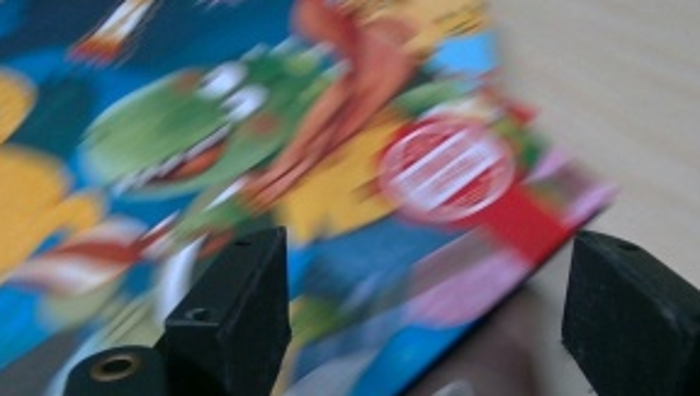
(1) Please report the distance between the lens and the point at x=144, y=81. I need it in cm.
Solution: Close to 16.9 cm.
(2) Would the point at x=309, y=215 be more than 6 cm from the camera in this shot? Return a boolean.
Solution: true
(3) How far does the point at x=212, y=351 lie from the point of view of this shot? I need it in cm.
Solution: 6.5 cm, roughly.
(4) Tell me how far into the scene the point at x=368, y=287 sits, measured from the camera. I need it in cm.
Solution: It's roughly 12.6 cm from the lens.
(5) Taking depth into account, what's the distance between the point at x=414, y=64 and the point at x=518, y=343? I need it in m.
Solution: 0.096 m
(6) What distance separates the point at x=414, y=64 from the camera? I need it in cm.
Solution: Close to 17.2 cm.
